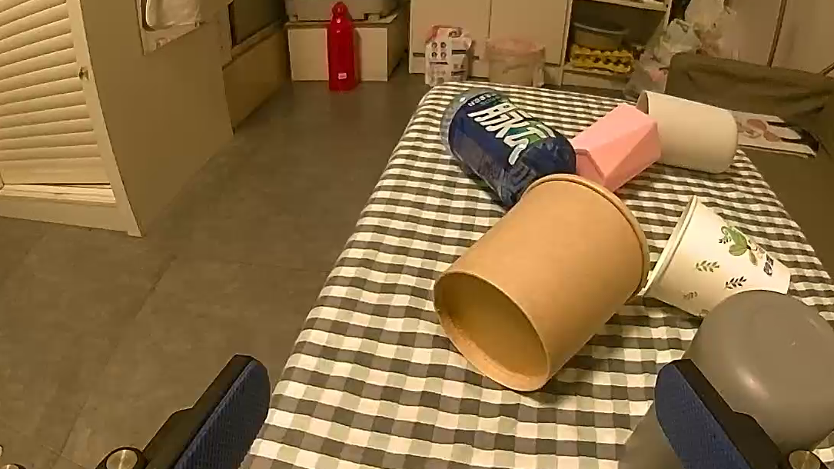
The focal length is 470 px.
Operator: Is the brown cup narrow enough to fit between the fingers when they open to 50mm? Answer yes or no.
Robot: no
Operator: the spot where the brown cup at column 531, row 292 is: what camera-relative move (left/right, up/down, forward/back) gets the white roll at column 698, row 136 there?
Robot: left by 200mm / down by 115mm / back by 214mm
